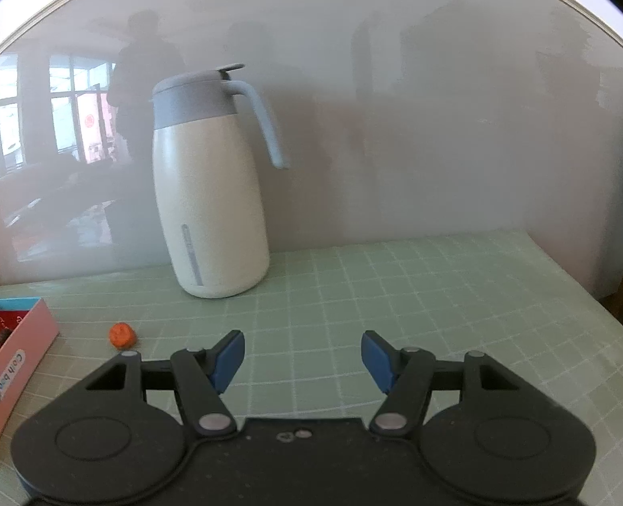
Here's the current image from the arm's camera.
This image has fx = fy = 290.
Question: Of the two, the bench located at (431, 298) and the spot at pixel (477, 222), which is closest to the camera?
Answer: the bench located at (431, 298)

Question: I want to know how far the spot at pixel (219, 312) is from the camera. Measure in centimetres.
Answer: 32.7cm

Question: Nearer to camera: the spot at pixel (397, 110), or the spot at pixel (360, 398)?
Answer: the spot at pixel (360, 398)

Question: I'm wondering how far the bench located at (431, 298) is from the spot at pixel (477, 222). Measure in centimetres.
Answer: 23.6cm

Question: How much distance separates the camera from the spot at pixel (350, 261) (centimetres)?
Answer: 40.7cm

